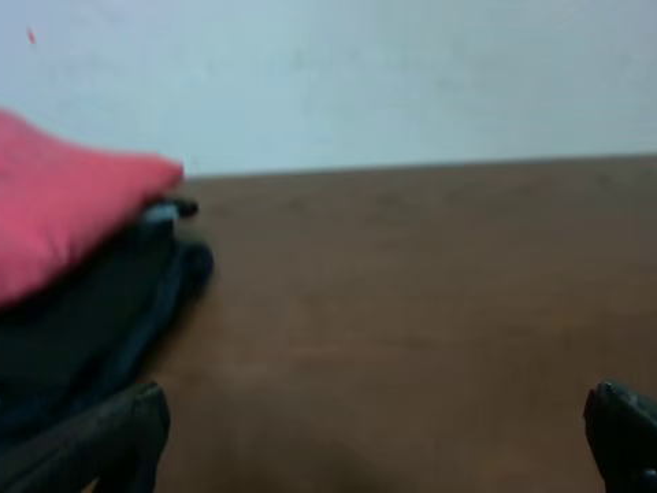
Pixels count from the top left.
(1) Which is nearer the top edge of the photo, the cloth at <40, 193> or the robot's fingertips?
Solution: the cloth at <40, 193>
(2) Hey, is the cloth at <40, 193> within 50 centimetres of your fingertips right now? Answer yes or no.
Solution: yes
